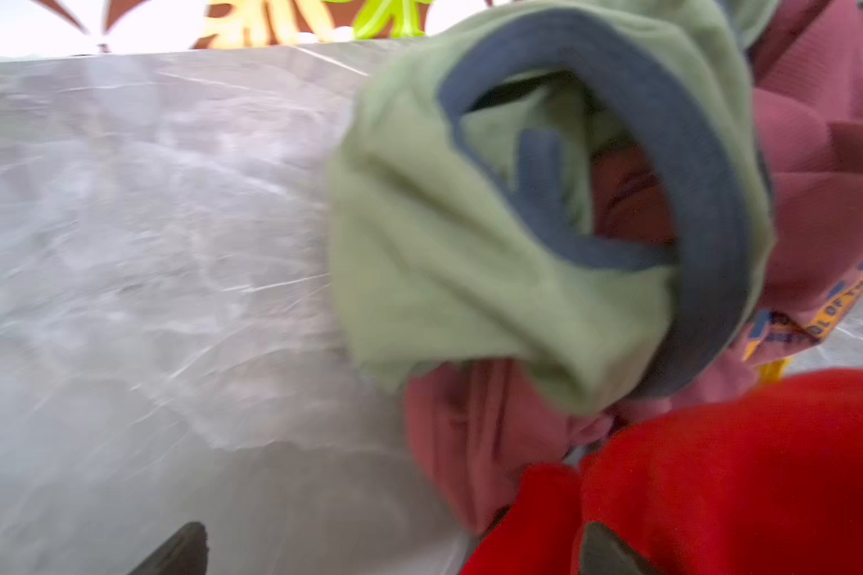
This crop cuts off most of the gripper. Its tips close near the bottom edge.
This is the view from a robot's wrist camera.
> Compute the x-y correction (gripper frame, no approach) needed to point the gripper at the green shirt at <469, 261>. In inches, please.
Right 1.0 in, up 2.1 in.
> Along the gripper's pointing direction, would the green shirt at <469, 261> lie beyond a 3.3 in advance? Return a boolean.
False
